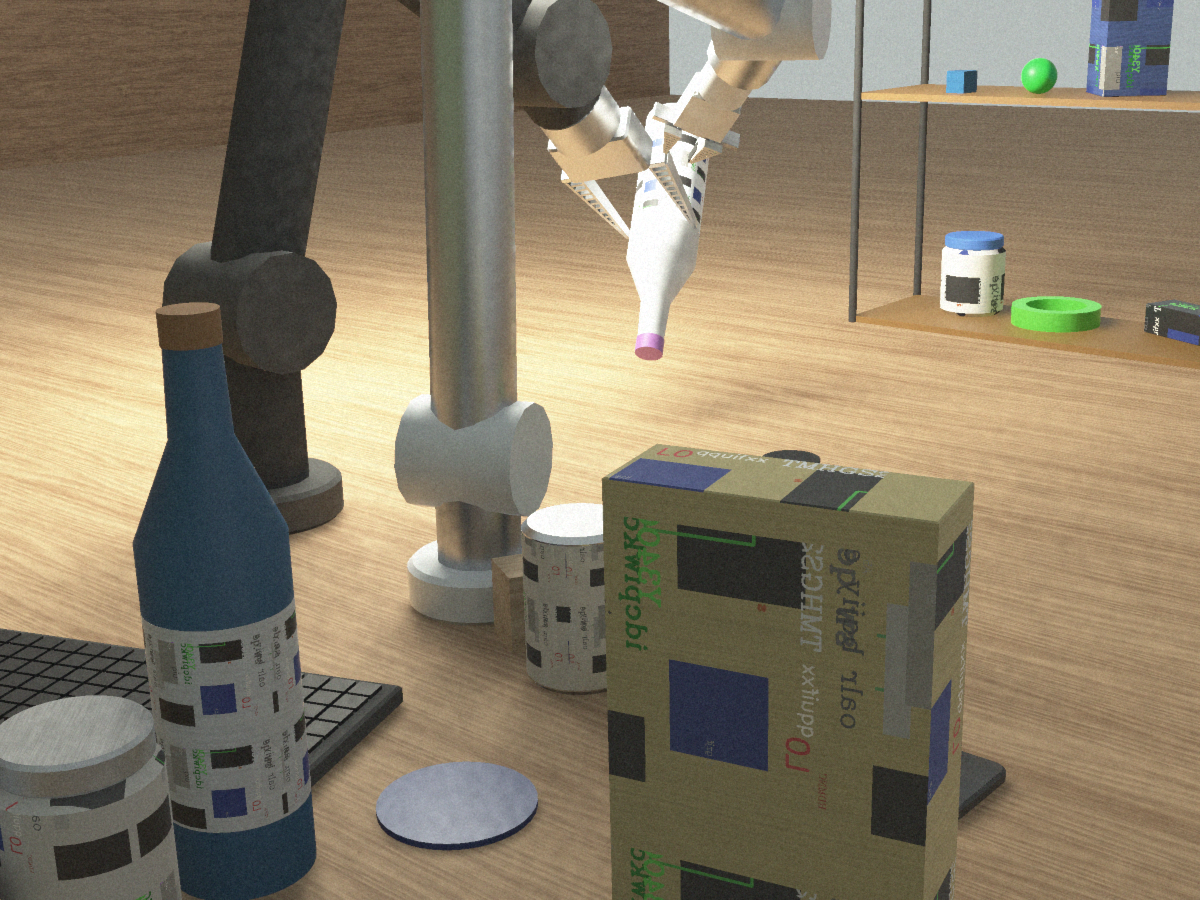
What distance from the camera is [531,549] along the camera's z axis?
99.1 centimetres

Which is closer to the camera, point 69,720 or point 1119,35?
point 69,720

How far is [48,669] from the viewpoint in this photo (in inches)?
40.45

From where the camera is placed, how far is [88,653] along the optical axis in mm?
1051

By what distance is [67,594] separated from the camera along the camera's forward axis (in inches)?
47.27

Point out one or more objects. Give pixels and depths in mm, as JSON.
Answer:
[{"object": "coaster", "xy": [456, 805], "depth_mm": 870}]

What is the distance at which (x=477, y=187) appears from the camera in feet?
3.490

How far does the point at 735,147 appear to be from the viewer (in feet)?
4.985

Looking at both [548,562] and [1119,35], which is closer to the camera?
[548,562]

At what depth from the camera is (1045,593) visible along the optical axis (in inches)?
45.48

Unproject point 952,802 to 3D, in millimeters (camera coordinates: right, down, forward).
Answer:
(165, 165, 721)

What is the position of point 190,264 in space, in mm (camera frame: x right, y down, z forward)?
(-346, -157, 1304)

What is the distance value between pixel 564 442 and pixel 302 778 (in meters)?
0.792

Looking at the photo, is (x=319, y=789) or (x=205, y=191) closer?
(x=319, y=789)

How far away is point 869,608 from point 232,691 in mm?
315

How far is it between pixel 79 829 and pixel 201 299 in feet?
2.349

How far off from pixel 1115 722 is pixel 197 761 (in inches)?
21.73

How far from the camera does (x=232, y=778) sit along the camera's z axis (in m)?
0.771
